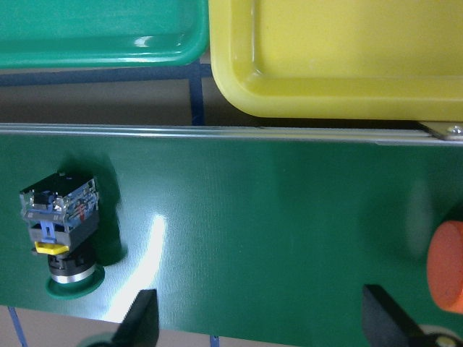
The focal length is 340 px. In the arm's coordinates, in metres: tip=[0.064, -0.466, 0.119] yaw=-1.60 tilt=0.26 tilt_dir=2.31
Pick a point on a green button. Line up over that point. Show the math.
Green button: pixel (62, 231)
Spot straight below the gripper: (267, 242)
Error right in the picture ≈ -0.121 m
Error up in the picture ≈ 0.011 m
Picture right, in the arm's axes = (cos(yaw), sin(yaw)) = (cos(-1.60), sin(-1.60)) = (-0.029, -1.000)
Picture up, in the arm's axes = (-sin(yaw), cos(yaw)) = (1.000, -0.029)
Move = error right × picture right + error up × picture up = -0.121 × (-0.029, -1.000) + 0.011 × (1.000, -0.029) = (0.015, 0.121) m
New position = tip + move = (0.064, -0.466) + (0.015, 0.121) = (0.079, -0.345) m
Length of the move = √(0.015² + 0.121²) = 0.122 m
Already lined up (within 0.02 m)? 0.122 ≥ 0.02, so no
